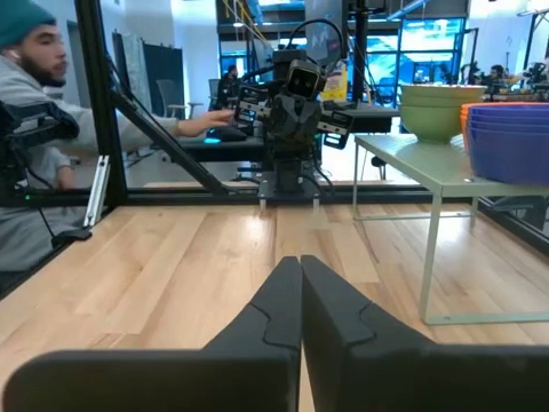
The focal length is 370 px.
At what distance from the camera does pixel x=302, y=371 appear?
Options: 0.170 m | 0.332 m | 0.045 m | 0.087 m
0.332 m
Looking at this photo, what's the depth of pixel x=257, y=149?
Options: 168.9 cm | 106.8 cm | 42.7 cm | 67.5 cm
106.8 cm
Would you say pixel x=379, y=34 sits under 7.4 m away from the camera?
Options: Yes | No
Yes
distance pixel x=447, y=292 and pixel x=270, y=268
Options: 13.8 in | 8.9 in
8.9 in
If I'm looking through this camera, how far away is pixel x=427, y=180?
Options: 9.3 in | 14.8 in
14.8 in
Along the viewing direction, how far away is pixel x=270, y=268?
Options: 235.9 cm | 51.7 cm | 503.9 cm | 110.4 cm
51.7 cm
